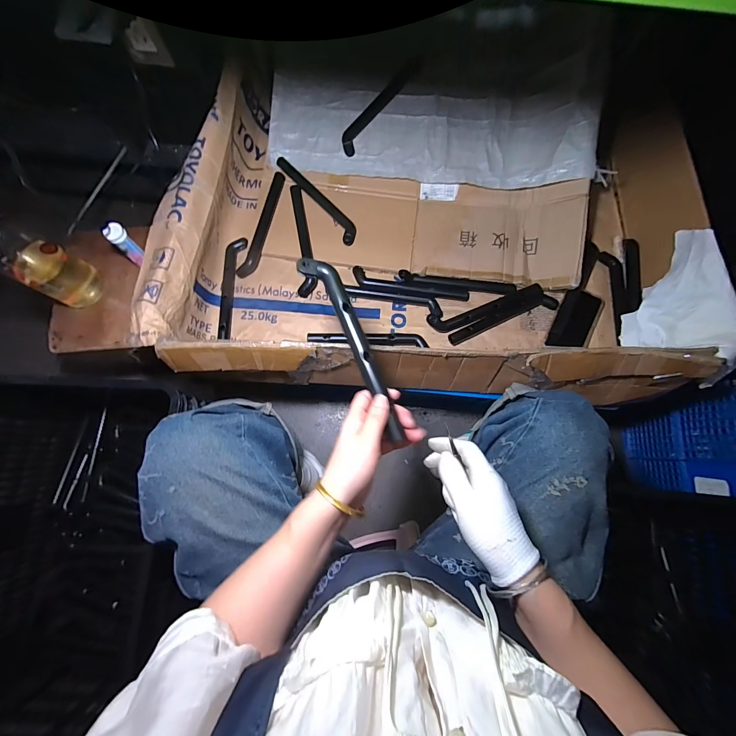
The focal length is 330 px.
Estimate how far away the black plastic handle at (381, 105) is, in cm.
72.7
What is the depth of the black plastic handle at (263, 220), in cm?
71.6
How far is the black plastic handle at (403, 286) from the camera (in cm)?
71.3
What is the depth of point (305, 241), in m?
0.702
